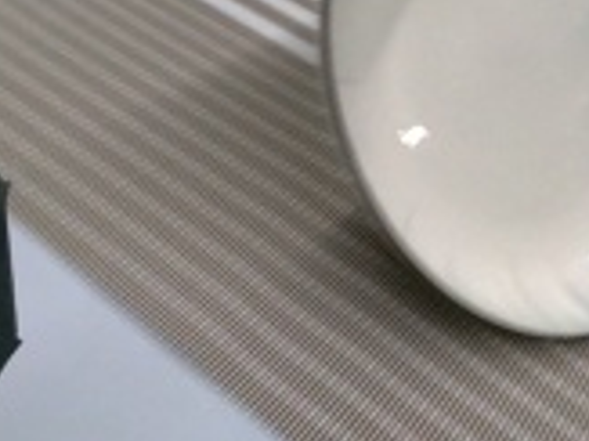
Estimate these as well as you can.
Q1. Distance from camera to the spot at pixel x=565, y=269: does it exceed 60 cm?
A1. no

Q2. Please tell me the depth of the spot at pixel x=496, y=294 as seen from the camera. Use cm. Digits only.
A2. 25.4

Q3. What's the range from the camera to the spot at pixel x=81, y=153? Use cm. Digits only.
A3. 27.6

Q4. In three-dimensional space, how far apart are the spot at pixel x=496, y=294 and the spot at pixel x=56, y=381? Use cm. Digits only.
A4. 13.7

